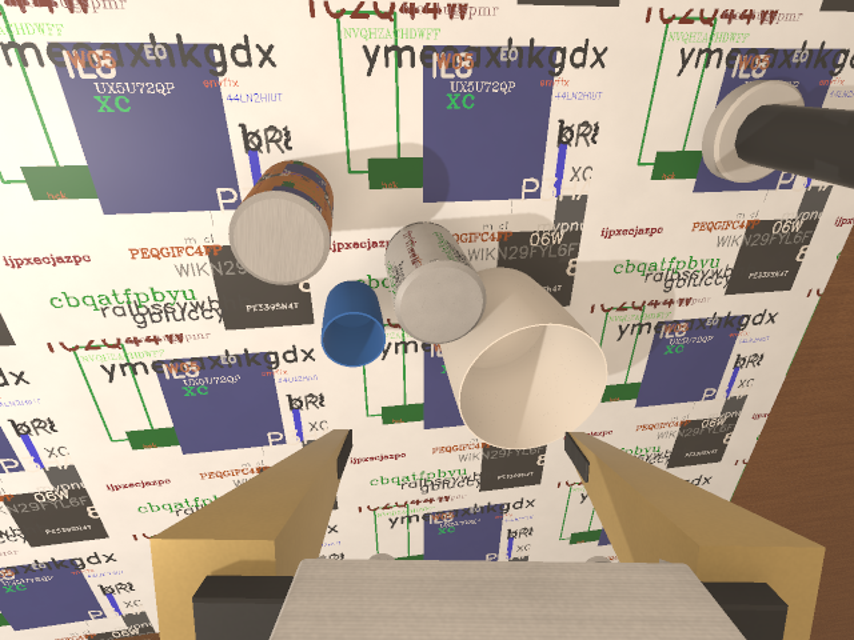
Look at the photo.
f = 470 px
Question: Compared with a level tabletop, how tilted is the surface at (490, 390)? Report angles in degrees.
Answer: 88

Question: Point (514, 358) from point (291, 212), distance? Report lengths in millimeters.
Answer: 319

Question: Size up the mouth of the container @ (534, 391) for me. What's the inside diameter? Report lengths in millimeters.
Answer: 129

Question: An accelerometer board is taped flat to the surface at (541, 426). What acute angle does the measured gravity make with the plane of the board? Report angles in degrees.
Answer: 0

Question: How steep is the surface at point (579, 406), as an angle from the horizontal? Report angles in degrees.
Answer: 90

